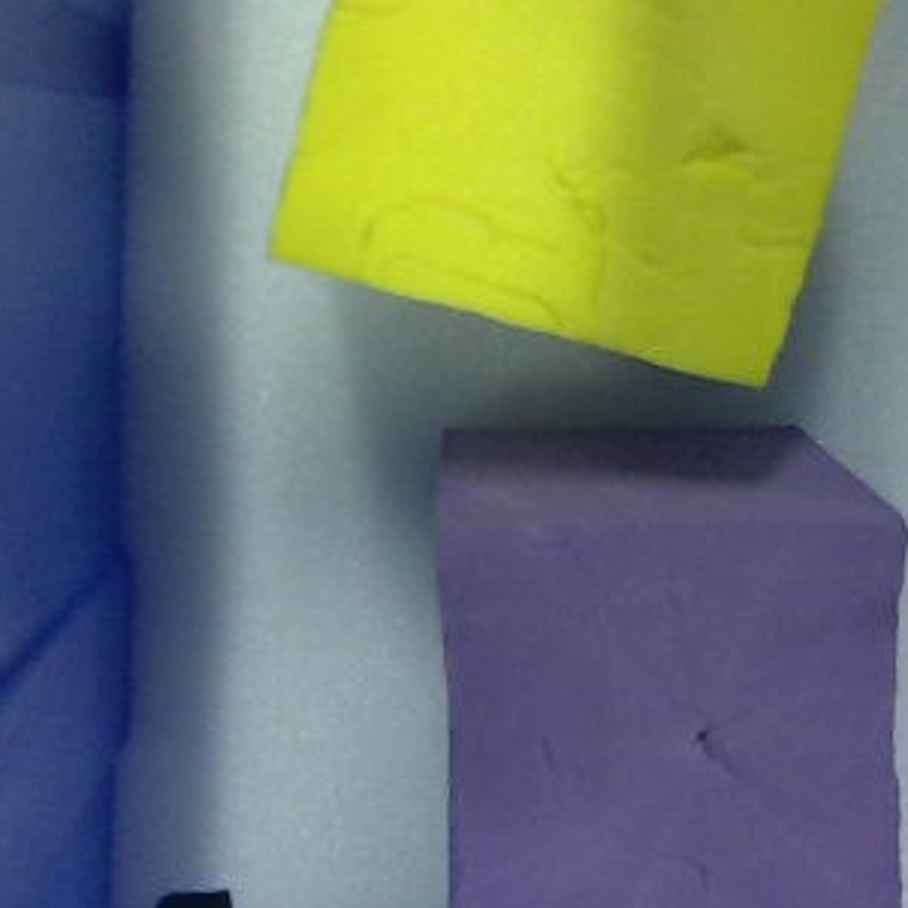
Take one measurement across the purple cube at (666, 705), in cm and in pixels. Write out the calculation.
Real size ~ 5.5 cm
Edges: (452, 708), (895, 702)
Size in pixels = sqrt((895 - 452)**2 + (708 - 702)**2) = 443 px
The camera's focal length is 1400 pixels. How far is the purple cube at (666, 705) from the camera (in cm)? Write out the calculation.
Depth = focal length * real size / size in pixels = 1400 * 5.5 / 443 = 17.4 cm
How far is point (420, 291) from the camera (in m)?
0.162
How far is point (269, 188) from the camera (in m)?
0.218
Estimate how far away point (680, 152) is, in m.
0.162
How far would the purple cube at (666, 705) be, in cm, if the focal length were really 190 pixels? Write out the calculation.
Depth = focal length * real size / size in pixels = 190 * 5.5 / 443 = 2.4 cm
